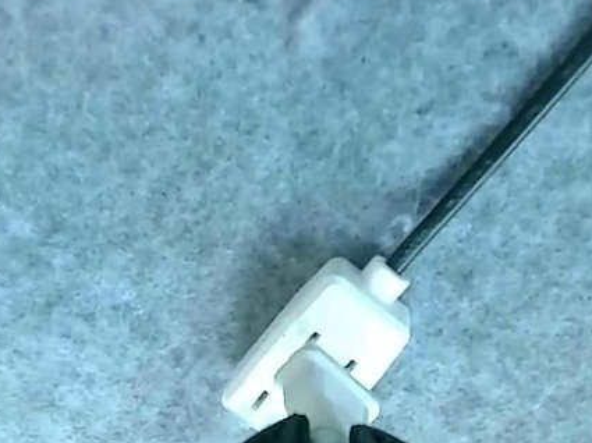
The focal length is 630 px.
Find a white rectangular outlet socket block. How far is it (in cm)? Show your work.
Pixel: (350, 312)
Opposite edges: (280, 312), (369, 388)
Apparent size = sqrt((369 - 280)^2 + (388 - 312)^2) = 117 px
Actual size: about 3.0 cm
Distance from the camera = focal length * actual size / apparent size = 630 * 3.0 / 117 = 16.2 cm
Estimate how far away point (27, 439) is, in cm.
20.1
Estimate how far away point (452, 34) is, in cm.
14.3
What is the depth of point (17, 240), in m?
0.171
